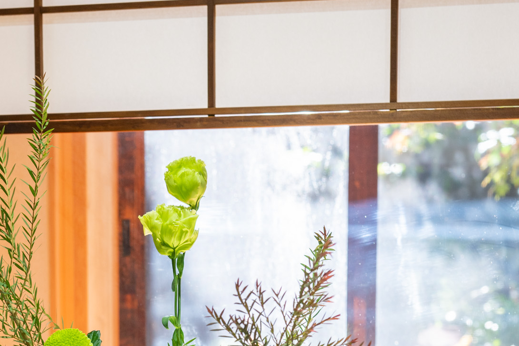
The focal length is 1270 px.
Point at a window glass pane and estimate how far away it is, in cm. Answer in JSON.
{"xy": [249, 218], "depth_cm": 183.2}
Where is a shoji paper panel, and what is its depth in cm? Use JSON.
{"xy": [302, 53], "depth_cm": 168.1}
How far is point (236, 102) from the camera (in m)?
1.698
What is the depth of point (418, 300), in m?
1.769
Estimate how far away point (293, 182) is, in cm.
181.0
